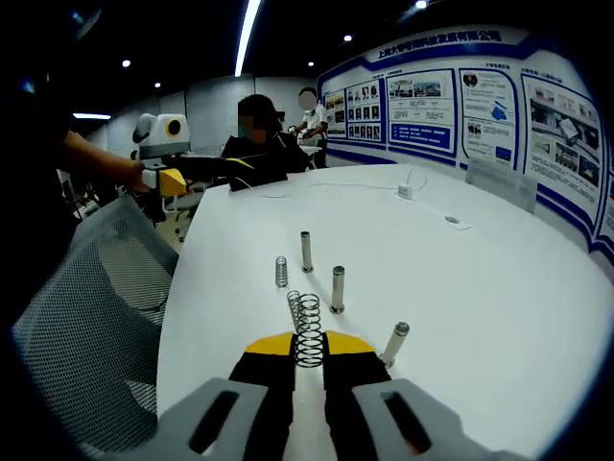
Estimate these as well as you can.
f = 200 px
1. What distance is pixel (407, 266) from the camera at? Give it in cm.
27.7
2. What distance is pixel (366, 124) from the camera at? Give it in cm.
296.7
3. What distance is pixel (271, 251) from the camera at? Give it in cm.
33.3
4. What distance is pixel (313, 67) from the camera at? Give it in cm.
379.2
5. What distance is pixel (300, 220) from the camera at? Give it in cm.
43.3
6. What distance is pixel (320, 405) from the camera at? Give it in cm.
12.4
